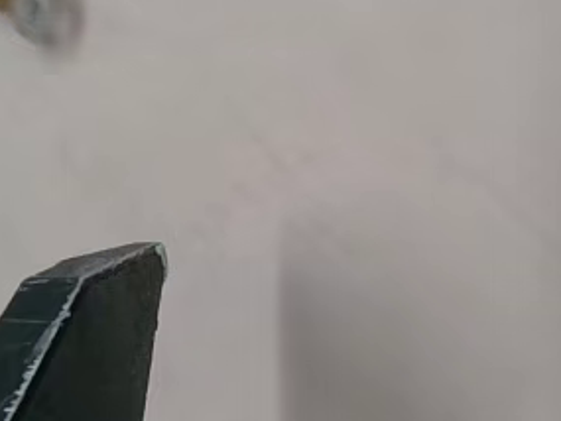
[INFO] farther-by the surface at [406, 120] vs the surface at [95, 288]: 4.8 cm
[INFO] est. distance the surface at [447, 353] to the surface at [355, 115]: 4.2 cm
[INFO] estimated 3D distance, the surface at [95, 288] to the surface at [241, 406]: 5.2 cm
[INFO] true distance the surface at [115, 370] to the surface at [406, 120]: 6.7 cm
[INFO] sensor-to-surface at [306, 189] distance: 13.1 cm
